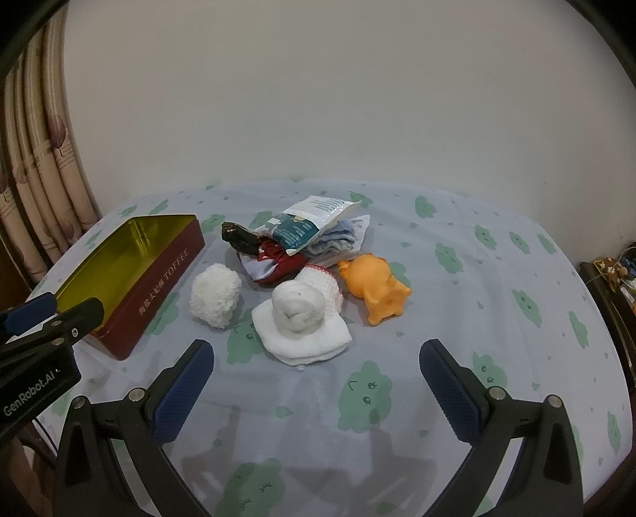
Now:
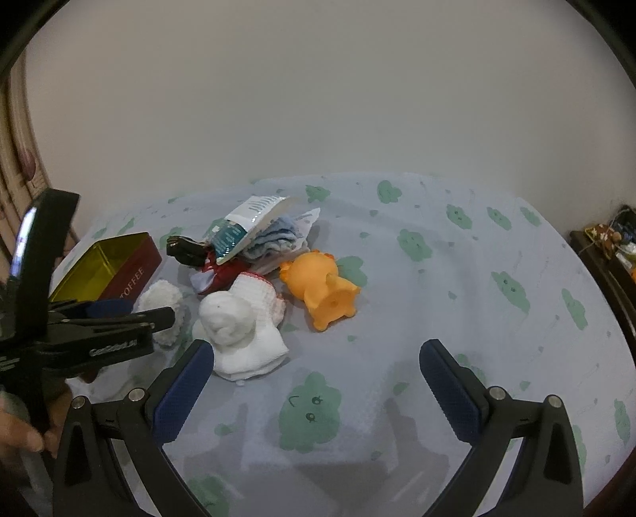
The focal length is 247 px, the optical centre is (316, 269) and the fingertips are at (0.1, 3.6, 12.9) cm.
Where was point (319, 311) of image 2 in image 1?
[377, 307]
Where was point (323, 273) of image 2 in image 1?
[383, 273]
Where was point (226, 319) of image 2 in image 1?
[304, 306]
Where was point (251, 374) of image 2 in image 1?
[312, 359]
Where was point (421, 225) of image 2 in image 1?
[453, 241]
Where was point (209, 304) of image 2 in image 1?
[288, 290]
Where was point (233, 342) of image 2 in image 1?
[302, 328]
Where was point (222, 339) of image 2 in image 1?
[294, 324]
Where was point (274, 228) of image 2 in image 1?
[337, 228]
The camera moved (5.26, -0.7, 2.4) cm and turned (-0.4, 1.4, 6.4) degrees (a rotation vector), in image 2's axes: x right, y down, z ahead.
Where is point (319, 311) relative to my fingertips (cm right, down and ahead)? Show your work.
In image 1: (377, 307)
Lens distortion: small
Corrected for the turn = (377, 307) rotated by (0.4, -1.4, -6.4) degrees = (374, 298)
Parallax in x = 374 - 319 = 55 px
Pixels from centre = 374 - 316 = 58 px
Depth = (focal length × move right - pixels from centre × move ahead) / parallax = (247 × 5.26 - 58 × 2.4) / 55 = (1299.22 - 139.2) / 55 = 1160.02 / 55 = 21.1 cm
Right of the camera = (x - centre x) × depth / focal length = (319 - 316) × 21.1 / 247 = 0.3 cm
Down from the camera = (y - centre y) × depth / focal length = (311 - 269) × 21.1 / 247 = 3.6 cm
Offset = (right, down, depth) - fingertips = (0.3, 3.6, 21.1) - (0.1, 3.6, 12.9) = (0.2, 0.0, 8.2) cm
Between the fingers? no
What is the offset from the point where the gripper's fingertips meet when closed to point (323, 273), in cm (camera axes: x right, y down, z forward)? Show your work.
In image 1: (383, 273)
Lens distortion: small
Corrected for the turn = (383, 273) rotated by (0.4, -1.4, -6.4) degrees = (377, 264)
Parallax in x = 377 - 323 = 54 px
Pixels from centre = 377 - 316 = 61 px
Depth = (focal length × move right - pixels from centre × move ahead) / parallax = (247 × 5.26 - 61 × 2.4) / 54 = (1299.22 - 146.4) / 54 = 1152.82 / 54 = 21.3 cm
Right of the camera = (x - centre x) × depth / focal length = (323 - 316) × 21.3 / 247 = 0.6 cm
Down from the camera = (y - centre y) × depth / focal length = (273 - 269) × 21.3 / 247 = 0.3 cm
Offset = (right, down, depth) - fingertips = (0.6, 0.3, 21.3) - (0.1, 3.6, 12.9) = (0.5, -3.3, 8.4) cm
Between the fingers? no
